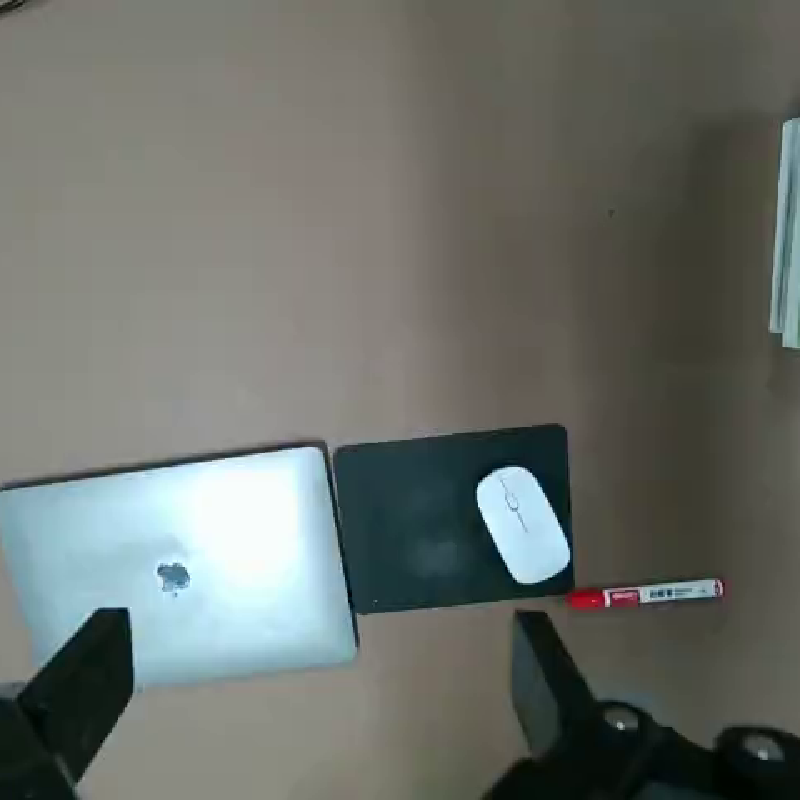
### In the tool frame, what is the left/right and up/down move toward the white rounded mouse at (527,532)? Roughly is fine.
Right 6 inches and down 4 inches.

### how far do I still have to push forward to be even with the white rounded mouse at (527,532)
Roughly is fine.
16 inches.

